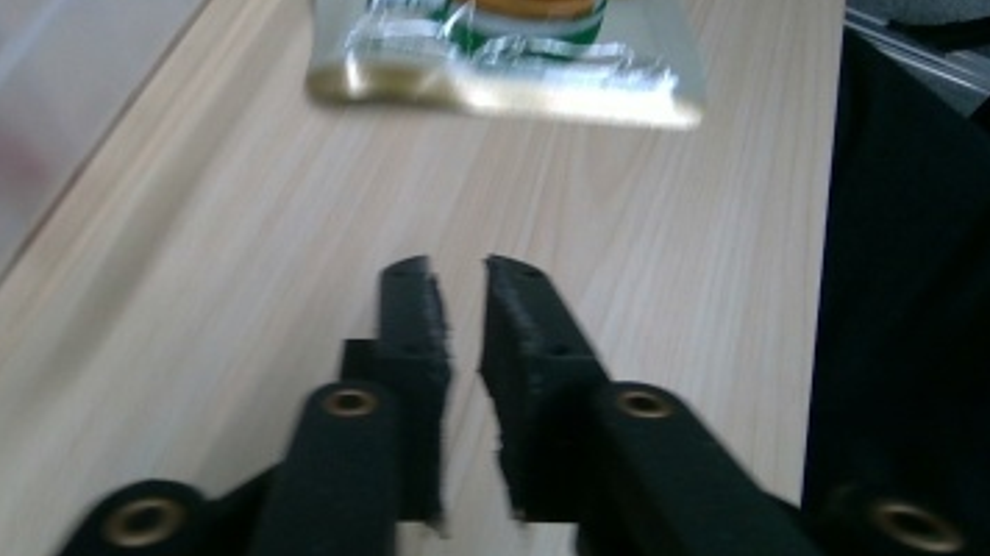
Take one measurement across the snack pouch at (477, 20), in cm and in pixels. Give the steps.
Real span ≈ 12.9 cm
Opposite edges: (316, 8), (690, 36)
Apparent span = √((690 − 316)² + (36 − 8)²) = 375 px
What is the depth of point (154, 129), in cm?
17.0
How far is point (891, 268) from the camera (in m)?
0.258
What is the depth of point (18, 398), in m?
0.137
